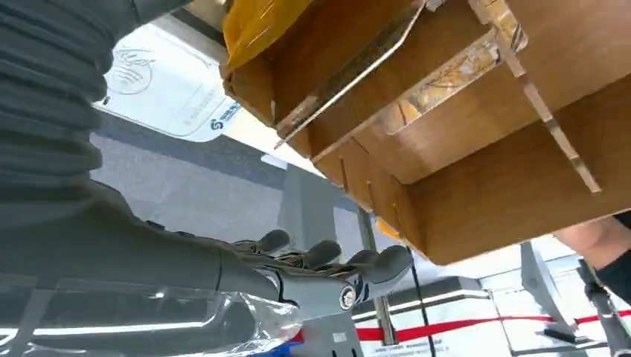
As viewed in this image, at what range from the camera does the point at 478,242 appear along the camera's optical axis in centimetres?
18.2

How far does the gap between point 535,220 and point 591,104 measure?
2.77 inches

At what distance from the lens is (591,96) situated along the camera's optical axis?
173 millimetres

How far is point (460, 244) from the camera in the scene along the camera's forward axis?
0.620ft

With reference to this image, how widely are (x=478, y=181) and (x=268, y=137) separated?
6.87 inches

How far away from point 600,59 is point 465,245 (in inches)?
4.63

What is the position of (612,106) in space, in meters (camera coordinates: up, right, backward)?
(0.038, 0.151, -0.162)

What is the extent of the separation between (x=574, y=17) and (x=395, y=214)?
0.133 metres

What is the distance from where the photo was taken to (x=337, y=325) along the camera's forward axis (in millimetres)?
1109

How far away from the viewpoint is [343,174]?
0.182m

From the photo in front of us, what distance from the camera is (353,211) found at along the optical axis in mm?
2330

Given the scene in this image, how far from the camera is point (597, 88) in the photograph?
0.564ft

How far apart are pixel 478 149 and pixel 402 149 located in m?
0.049

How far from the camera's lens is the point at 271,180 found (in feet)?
5.921

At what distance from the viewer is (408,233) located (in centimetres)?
20.1

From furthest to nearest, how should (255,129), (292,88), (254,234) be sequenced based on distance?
(254,234) → (255,129) → (292,88)

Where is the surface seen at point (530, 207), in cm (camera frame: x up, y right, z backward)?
(-1.4, 11.4, -17.0)

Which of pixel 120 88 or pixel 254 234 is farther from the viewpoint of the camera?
pixel 254 234

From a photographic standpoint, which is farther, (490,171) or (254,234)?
(254,234)

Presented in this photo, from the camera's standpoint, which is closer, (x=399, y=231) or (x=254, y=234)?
(x=399, y=231)

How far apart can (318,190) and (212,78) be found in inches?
47.22

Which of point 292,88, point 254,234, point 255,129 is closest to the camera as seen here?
point 292,88

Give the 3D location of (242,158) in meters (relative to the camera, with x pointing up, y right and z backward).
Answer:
(0.109, -0.362, -1.596)
